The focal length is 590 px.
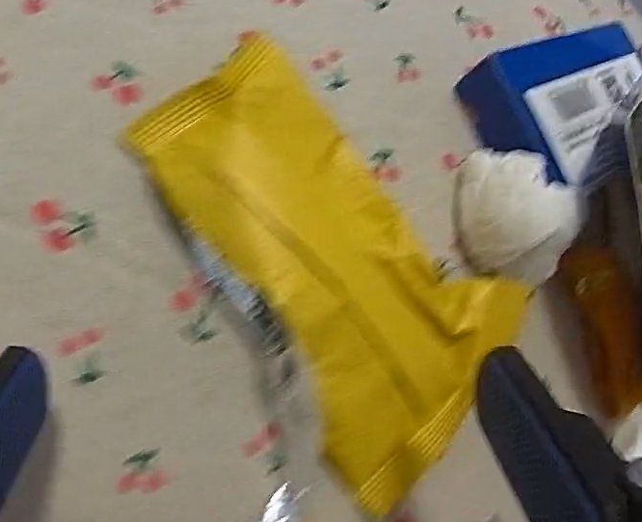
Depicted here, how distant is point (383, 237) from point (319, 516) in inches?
3.30

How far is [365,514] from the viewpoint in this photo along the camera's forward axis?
0.535 feet

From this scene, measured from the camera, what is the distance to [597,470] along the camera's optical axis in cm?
7.8

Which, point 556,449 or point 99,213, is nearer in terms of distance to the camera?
point 556,449

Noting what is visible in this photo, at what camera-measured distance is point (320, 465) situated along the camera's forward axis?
16.2cm

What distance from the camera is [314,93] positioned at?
190 millimetres

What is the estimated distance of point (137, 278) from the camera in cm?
15.6

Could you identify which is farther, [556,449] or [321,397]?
[321,397]

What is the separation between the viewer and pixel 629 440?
0.205 m

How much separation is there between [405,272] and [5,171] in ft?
0.391

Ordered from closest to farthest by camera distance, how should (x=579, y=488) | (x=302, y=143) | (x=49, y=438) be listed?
(x=579, y=488) → (x=49, y=438) → (x=302, y=143)

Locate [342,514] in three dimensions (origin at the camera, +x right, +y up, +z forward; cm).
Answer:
(0.7, -7.3, 16.1)

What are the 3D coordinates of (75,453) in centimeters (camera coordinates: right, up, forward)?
(-6.2, -5.2, 14.0)

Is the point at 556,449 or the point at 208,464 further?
the point at 208,464

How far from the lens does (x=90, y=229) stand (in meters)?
0.154

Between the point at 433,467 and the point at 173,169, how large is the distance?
0.118 metres

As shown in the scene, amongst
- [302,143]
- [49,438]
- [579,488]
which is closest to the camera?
[579,488]

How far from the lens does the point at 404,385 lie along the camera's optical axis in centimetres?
16.7

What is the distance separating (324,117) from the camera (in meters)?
0.183

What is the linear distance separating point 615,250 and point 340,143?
0.105m

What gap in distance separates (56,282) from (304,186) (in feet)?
0.246

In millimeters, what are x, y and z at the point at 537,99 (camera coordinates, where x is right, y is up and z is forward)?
(77, 54, 193)

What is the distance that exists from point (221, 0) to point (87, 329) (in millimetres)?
118
